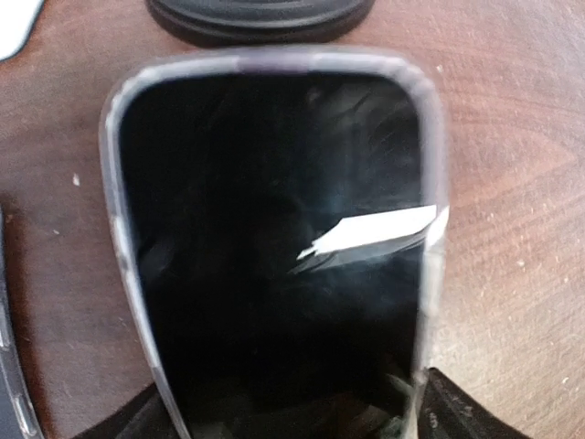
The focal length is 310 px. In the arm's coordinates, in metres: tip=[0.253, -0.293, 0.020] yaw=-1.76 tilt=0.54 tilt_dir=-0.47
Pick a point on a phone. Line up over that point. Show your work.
Phone: at (275, 247)
Spot straight below the gripper: (303, 387)
Gap right in the picture ≈ -0.009 m
Gap up in the picture ≈ 0.047 m
Picture right, in the arm's axes = (cos(yaw), sin(yaw)) = (cos(-1.76), sin(-1.76)) = (-0.188, -0.982)
Picture up, in the arm's axes = (-sin(yaw), cos(yaw)) = (0.982, -0.188)
Move = gap right × picture right + gap up × picture up = -0.009 × (-0.188, -0.982) + 0.047 × (0.982, -0.188) = (0.048, 0.000) m
Goal = tip + move = (0.253, -0.293) + (0.048, 0.000) = (0.301, -0.293) m
Length of the move = √(0.048² + 0.000²) = 0.048 m
Lined up before moving (within 0.02 m)? 0.048 ≥ 0.02, so no
